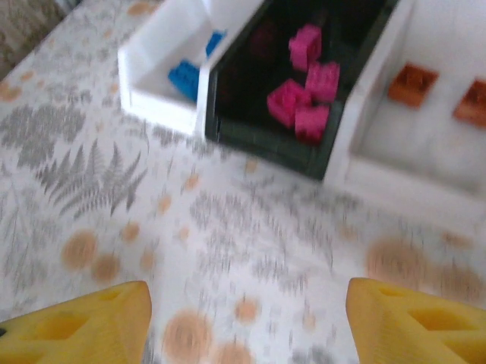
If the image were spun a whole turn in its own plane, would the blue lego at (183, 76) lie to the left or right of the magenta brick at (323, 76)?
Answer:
Left.
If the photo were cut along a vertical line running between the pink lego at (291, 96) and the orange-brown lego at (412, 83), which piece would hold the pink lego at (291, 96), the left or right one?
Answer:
Left.
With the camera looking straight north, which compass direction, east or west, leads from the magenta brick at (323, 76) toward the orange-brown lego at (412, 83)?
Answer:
East.
